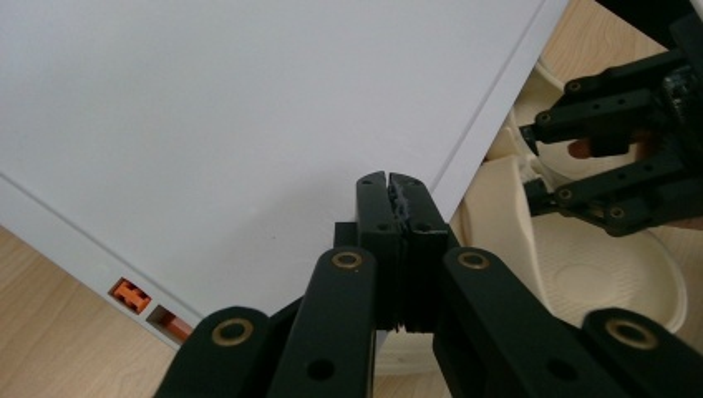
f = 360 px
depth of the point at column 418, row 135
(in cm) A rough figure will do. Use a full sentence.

The depth of the point at column 418, row 135 is 12 centimetres.

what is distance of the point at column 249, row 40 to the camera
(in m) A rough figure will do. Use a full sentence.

From the viewpoint of this photo, the point at column 249, row 40 is 0.13 metres away.

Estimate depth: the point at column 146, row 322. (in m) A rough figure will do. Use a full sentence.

Measured from the camera, the point at column 146, row 322 is 0.09 metres away.

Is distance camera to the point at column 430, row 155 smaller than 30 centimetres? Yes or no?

Yes

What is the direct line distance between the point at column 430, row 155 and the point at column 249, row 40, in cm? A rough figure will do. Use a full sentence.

The direct distance between the point at column 430, row 155 and the point at column 249, row 40 works out to 8 centimetres.

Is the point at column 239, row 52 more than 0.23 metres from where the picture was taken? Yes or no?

No

